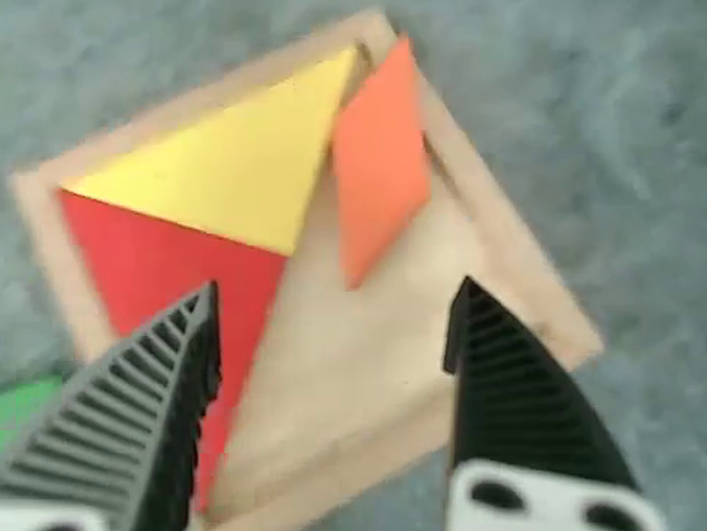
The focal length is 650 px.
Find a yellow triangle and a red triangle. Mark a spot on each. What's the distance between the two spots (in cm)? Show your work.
Yellow triangle: at (233, 176), depth ≈ 18.9 cm
Red triangle: at (143, 260), depth ≈ 18.5 cm
Offset across the image ≈ 3.5 cm
Depth offset = 18.9 − 18.5 = 0.4 cm
Total distance = √(offset across the image² + depth offset²) = √(3.5² + 0.4²) = 3.5 cm
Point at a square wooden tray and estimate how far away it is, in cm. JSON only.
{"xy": [348, 394], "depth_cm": 17.6}
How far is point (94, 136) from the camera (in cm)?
20.0
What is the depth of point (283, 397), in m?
0.177
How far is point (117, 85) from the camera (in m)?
0.205
